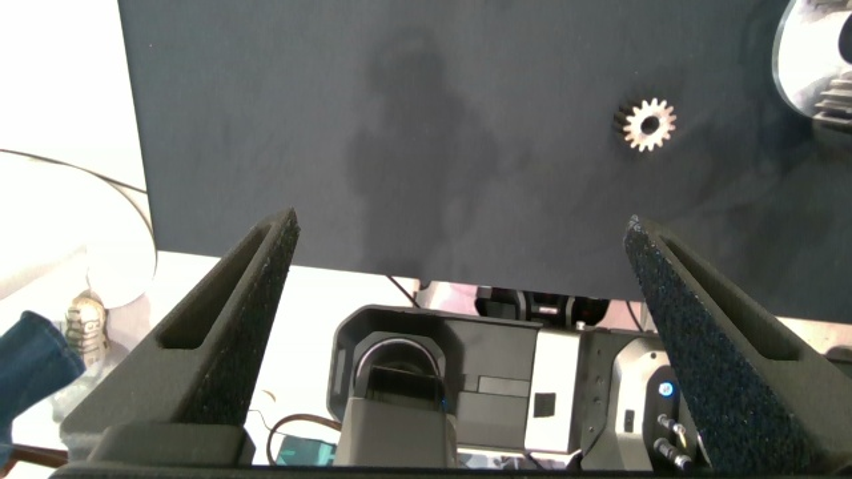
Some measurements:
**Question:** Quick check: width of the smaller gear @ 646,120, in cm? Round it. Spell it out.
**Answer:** four centimetres

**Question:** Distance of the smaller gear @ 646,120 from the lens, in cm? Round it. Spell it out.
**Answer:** thirty-five centimetres

